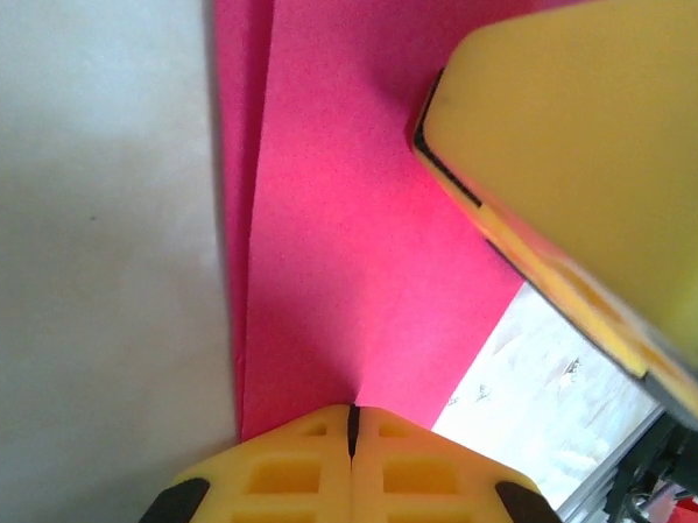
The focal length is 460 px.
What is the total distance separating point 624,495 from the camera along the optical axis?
31.4cm

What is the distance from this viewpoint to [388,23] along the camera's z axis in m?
0.066

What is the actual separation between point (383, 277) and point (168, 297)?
38 millimetres

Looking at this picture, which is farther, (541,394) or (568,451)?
(568,451)

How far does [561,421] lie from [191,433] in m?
0.169

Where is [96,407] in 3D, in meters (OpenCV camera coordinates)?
(-0.034, 0.019, 0.060)

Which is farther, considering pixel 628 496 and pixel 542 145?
pixel 628 496

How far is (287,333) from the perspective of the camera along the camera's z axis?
0.075 m

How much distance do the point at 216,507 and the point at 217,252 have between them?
0.108 feet

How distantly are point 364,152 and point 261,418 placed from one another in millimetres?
48

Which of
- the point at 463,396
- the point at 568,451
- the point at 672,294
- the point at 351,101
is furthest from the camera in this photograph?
the point at 568,451

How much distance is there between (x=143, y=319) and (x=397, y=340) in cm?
5.2

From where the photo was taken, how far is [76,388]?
0.189ft

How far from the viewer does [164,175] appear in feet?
0.182

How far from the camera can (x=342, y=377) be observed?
0.088 m

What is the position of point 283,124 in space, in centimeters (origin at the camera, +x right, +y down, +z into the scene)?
(-0.9, -1.9, 6.2)

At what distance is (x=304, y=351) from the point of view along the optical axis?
7.9 cm

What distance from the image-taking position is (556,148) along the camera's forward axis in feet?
0.151

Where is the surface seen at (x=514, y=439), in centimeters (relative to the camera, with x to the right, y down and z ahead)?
(6.0, 6.4, 16.4)

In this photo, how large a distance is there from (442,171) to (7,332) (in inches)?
2.37

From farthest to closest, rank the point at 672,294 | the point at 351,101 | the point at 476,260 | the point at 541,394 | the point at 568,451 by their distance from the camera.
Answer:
the point at 568,451
the point at 541,394
the point at 476,260
the point at 351,101
the point at 672,294

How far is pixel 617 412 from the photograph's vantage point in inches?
9.87

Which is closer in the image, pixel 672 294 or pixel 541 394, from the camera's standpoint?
pixel 672 294
